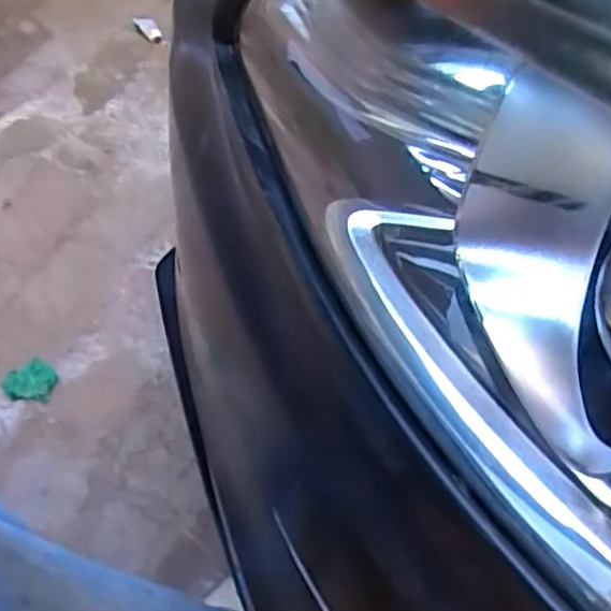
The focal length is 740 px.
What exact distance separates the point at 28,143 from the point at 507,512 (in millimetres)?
1335

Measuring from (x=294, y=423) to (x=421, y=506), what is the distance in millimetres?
77

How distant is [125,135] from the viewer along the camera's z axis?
4.682 ft

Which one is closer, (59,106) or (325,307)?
(325,307)

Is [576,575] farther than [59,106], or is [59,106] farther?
[59,106]

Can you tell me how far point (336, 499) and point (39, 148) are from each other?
1238 mm

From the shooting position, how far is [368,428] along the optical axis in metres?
0.245

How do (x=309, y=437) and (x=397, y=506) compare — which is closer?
(x=397, y=506)

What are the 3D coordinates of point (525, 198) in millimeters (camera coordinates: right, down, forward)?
(73, -36, 243)

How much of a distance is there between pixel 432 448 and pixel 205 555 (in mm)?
661

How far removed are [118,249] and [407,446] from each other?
1006mm

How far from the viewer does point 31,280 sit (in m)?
1.124

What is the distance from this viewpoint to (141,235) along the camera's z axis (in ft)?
3.898

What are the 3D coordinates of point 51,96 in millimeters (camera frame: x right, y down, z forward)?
(-520, -428, 1483)

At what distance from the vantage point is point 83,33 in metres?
1.742

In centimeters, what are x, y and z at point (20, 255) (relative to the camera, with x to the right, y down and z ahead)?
(-44.7, -7.9, 115.0)

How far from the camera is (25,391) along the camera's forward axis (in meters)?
0.951

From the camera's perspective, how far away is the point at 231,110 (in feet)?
1.338

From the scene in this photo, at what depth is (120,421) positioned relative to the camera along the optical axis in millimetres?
943

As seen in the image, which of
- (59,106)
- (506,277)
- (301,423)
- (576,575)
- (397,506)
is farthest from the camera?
(59,106)

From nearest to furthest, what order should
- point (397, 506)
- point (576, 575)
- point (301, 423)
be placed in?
point (576, 575) → point (397, 506) → point (301, 423)

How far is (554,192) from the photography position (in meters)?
0.237

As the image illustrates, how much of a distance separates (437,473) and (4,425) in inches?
32.81
